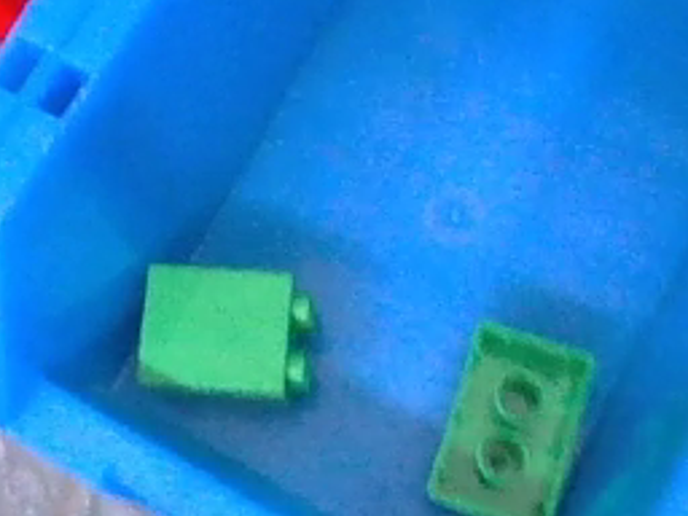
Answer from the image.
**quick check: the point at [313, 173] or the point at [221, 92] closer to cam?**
the point at [221, 92]

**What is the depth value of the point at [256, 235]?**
around 31.1 centimetres

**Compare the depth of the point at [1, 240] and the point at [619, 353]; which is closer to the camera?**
the point at [1, 240]

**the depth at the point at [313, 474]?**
around 29.3 centimetres

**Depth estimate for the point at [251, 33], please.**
around 27.2 centimetres

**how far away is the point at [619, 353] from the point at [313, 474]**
around 9.3 centimetres

